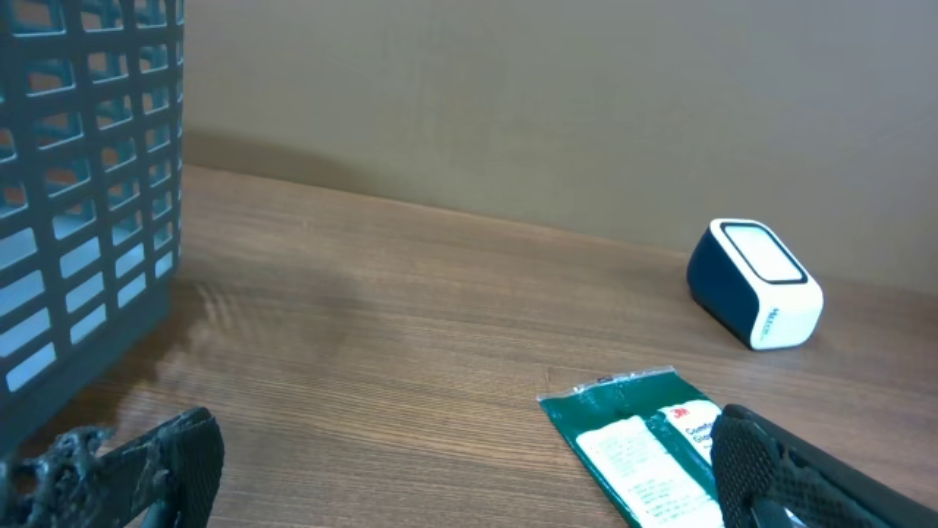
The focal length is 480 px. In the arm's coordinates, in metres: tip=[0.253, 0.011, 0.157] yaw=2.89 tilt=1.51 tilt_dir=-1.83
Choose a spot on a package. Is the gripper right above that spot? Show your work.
Package: at (633, 418)
Spot straight below the gripper: below the image
Offset right in the image: about 0.146 m
Offset up in the image: about 0.172 m
Image right, in the arm's axes = (cos(yaw), sin(yaw)) = (cos(2.89), sin(2.89)) = (-0.969, 0.249)
Image up, in the arm's axes = (-sin(yaw), cos(yaw)) = (-0.249, -0.969)
Move = offset right * image right + offset up * image up = 0.146 * (-0.969, 0.249) + 0.172 * (-0.249, -0.969) = (-0.184, -0.130) m
New position = tip + move = (0.253, 0.011) + (-0.184, -0.130) = (0.069, -0.119) m
Distance to move = sqrt((-0.184)^2 + (-0.130)^2) = 0.225 m
Lined up (within 0.02 m)? 0.225 >= 0.02, so no
